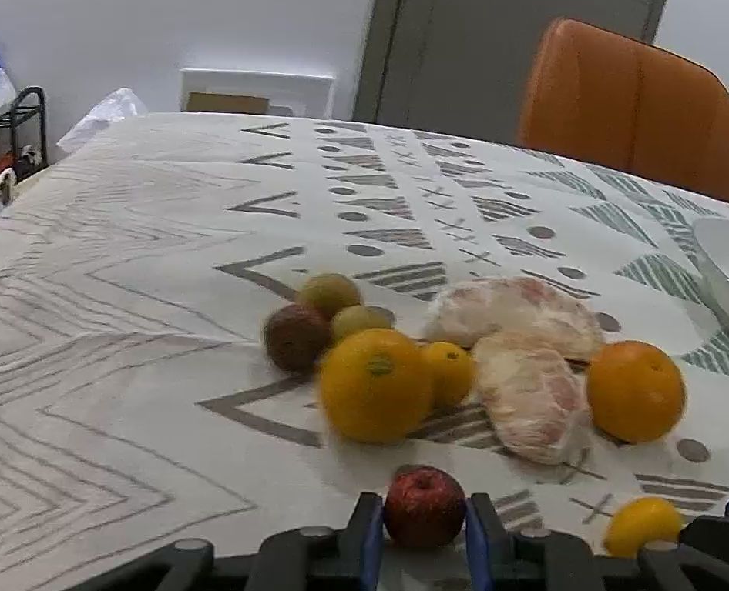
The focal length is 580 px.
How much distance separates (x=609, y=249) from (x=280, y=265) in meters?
0.22

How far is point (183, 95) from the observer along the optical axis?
1590 mm

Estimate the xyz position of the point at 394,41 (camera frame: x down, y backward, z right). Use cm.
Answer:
(-76.1, -159.4, 7.1)

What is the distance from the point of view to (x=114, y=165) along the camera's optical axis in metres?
0.38

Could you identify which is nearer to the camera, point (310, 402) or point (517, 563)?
point (517, 563)

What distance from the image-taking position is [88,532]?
14.2 centimetres

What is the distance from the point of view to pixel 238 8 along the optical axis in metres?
1.51

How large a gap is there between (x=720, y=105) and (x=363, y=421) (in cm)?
93.2

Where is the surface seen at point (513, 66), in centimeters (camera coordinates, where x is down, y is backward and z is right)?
(-72.4, -164.2, 44.0)

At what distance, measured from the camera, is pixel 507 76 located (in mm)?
1659

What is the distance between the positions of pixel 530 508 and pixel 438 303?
105mm

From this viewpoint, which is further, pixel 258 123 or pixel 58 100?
pixel 58 100

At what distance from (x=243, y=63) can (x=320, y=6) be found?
27.9cm

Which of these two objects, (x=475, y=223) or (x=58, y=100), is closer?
(x=475, y=223)

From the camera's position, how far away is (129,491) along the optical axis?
15.8cm

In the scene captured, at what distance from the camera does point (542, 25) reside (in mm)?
1571

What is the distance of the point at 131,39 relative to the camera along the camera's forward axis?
4.979ft
